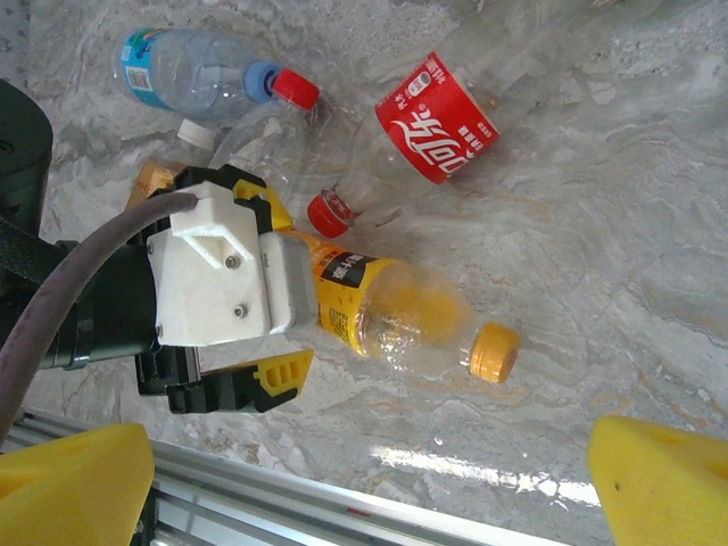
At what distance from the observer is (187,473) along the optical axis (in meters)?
0.43

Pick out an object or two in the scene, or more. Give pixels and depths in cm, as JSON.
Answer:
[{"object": "blue-labelled bottle", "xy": [183, 74], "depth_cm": 36.5}, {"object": "red-labelled bottle", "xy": [438, 114], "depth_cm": 23.5}]

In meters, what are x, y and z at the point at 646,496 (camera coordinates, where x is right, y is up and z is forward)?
(0.049, -0.039, 0.076)

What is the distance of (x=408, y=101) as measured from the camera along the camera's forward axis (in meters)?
0.24

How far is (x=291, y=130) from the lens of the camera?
371mm

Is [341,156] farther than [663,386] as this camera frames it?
Yes

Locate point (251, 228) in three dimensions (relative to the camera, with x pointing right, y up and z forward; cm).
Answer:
(-4.7, 1.9, 18.2)

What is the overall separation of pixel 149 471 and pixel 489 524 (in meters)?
0.24

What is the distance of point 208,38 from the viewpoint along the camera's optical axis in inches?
14.26

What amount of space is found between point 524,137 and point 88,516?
270 millimetres

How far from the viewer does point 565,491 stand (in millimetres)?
245

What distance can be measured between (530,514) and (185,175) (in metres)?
0.27

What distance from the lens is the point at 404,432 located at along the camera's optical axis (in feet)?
0.99

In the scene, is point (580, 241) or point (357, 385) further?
point (357, 385)

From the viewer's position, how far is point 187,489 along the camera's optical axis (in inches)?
16.75

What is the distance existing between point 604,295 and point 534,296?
0.121ft

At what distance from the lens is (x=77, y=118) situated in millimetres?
585

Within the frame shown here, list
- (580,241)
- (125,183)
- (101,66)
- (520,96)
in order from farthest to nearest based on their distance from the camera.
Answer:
(101,66) > (125,183) > (520,96) > (580,241)
